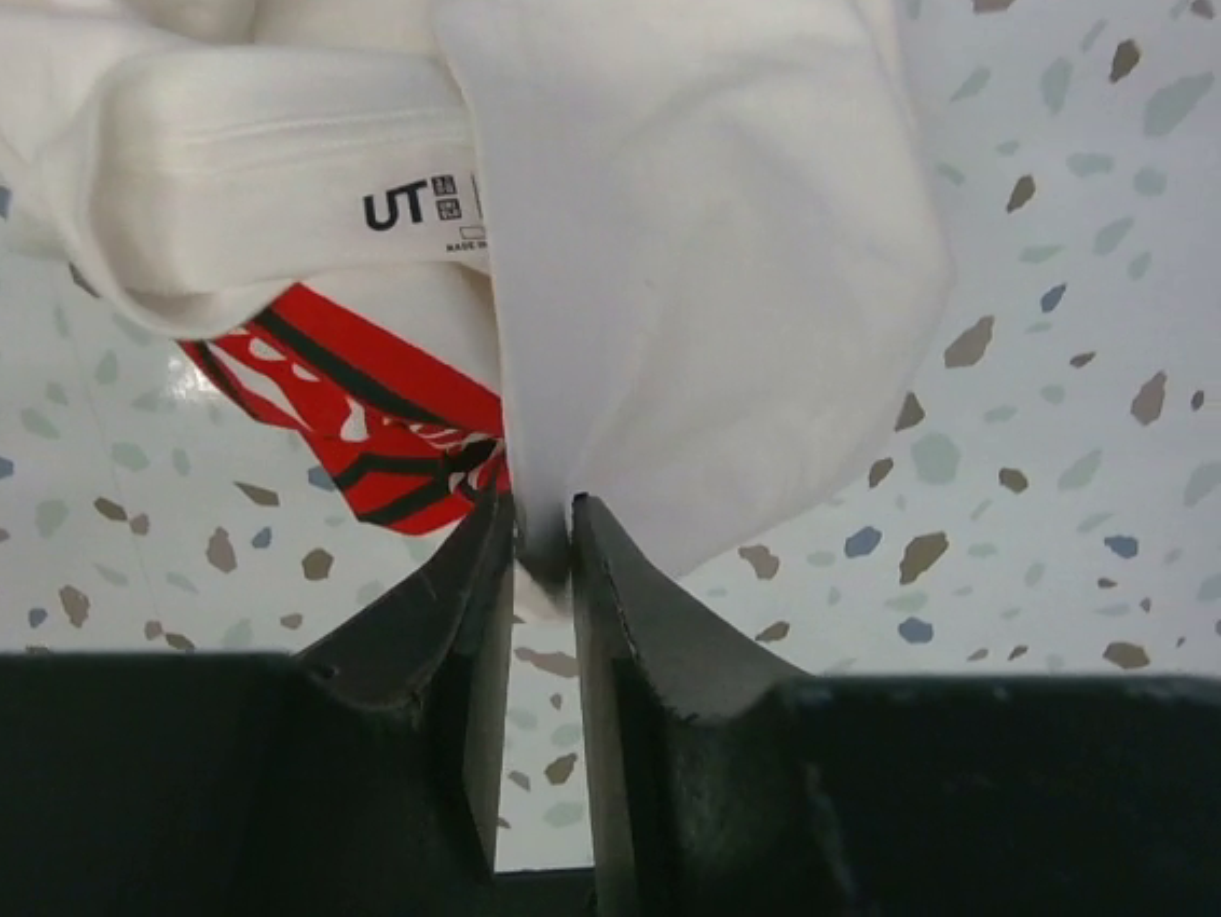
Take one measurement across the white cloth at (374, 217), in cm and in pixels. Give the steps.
Real size ≈ 27.1 cm
Opposite edges: (10, 180), (948, 276)
Apparent size = √((948 - 10)² + (276 - 180)²) = 943 px
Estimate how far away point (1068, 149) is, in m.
0.282
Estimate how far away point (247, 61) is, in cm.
19.3
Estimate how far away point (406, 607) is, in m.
0.093
